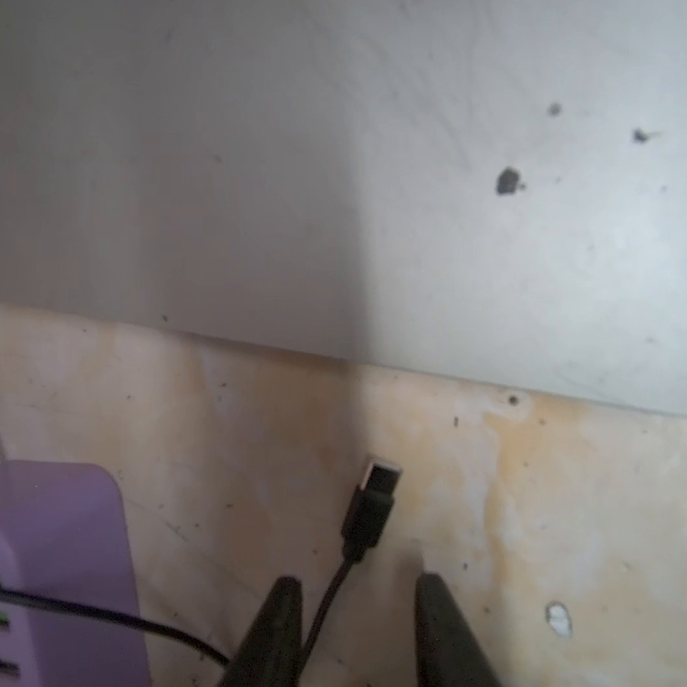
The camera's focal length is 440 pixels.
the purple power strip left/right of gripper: Left
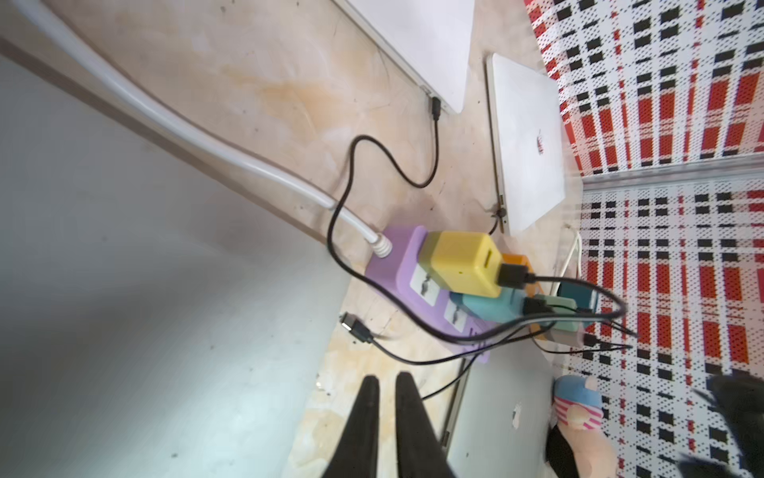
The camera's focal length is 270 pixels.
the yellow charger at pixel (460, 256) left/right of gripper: Right
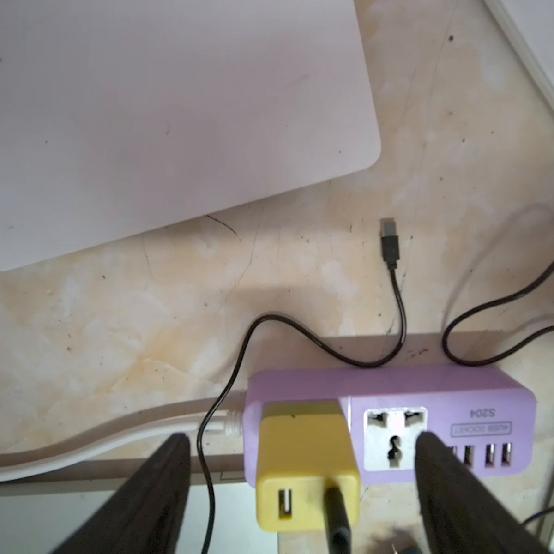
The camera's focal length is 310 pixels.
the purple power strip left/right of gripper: Right
